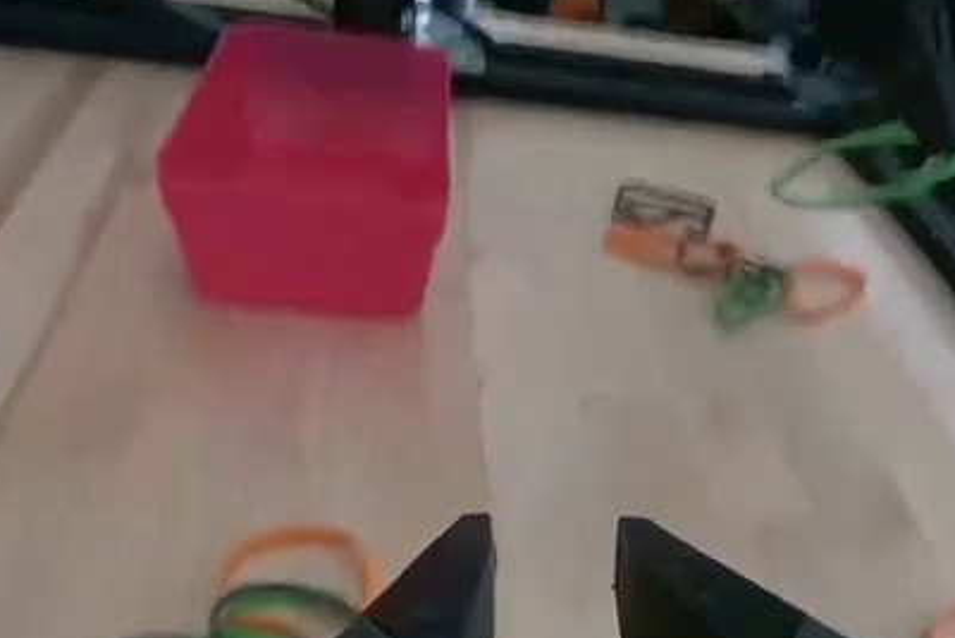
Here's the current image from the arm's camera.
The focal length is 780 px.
in gripper-cam coordinates, is the red basket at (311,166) an up move or a down move?

Up.

Could you estimate how far the red basket is from the camera?

About 47.0cm.

Based on this wrist cam shot, is the red basket left of where the TCP is now? (yes/no)

Yes.

